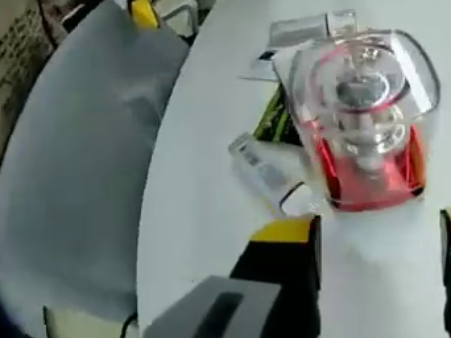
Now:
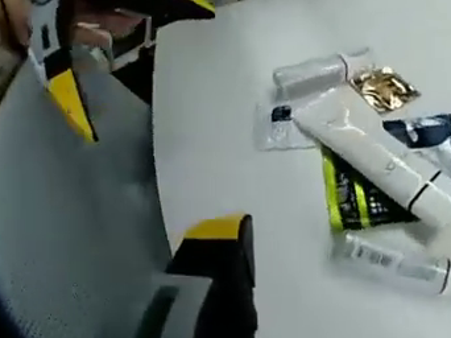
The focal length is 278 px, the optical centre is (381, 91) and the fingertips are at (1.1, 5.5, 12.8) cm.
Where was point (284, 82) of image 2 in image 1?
[273, 32]
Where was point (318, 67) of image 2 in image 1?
[307, 23]
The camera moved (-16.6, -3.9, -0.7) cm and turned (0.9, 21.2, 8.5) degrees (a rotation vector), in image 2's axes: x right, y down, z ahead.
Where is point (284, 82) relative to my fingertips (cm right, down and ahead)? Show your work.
Same point in image 1: (273, 32)
Lens distortion: small
Corrected for the turn = (273, 32) rotated by (-0.9, -21.2, -8.5) degrees = (117, 51)
Parallax in x = 117 - 284 = -167 px
Pixels from centre = 117 - 381 = -264 px
Depth = (focal length · move right - pixels from centre · move ahead) / parallax = (278 · (-16.6) - (-264) · (-0.7)) / (-167) = (-4614.8 - 184.8) / (-167) = -4799.6 / (-167) = 28.7 cm
Right of the camera ≈ -10.5 cm
Down from the camera ≈ -1.0 cm
From the fingertips = (right, down, depth) - fingertips = (-10.5, -1.0, 28.7) - (1.1, 5.5, 12.8) = (-11.6, -6.5, 15.9) cm
If I closed now, would that point be between the fingertips? no
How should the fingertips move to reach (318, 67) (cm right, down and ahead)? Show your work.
Same point in image 1: (307, 23)
Lens distortion: small
Corrected for the turn = (307, 23) rotated by (-0.9, -21.2, -8.5) degrees = (167, 37)
Parallax in x = 167 - 318 = -151 px
Pixels from centre = 167 - 381 = -214 px
Depth = (focal length · move right - pixels from centre · move ahead) / parallax = (278 · (-16.6) - (-214) · (-0.7)) / (-151) = (-4614.8 - 149.8) / (-151) = -4764.6 / (-151) = 31.6 cm
Right of the camera ≈ -7.3 cm
Down from the camera ≈ -2.8 cm
From the fingertips = (right, down, depth) - fingertips = (-7.3, -2.8, 31.6) - (1.1, 5.5, 12.8) = (-8.4, -8.3, 18.8) cm
If I closed now, would that point be between the fingertips? no
